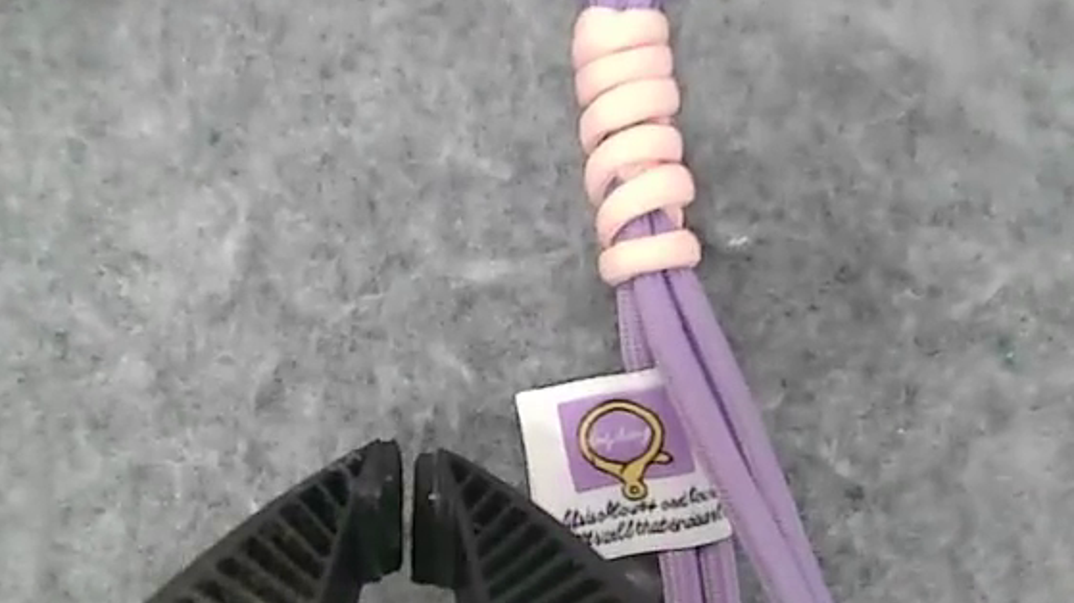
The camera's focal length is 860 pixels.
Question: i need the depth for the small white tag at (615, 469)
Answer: It's roughly 0.136 metres from the lens.

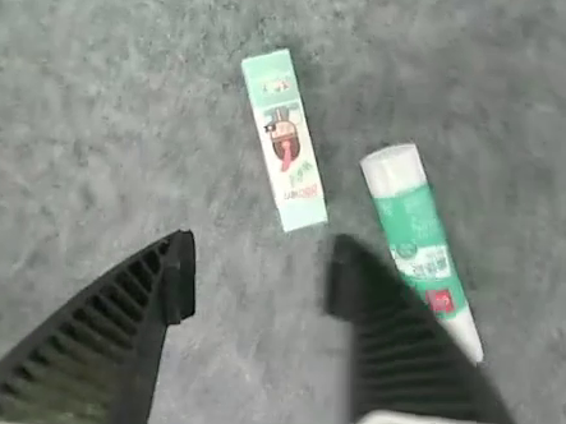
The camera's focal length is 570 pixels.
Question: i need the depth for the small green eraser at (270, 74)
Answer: It's roughly 0.193 metres from the lens.

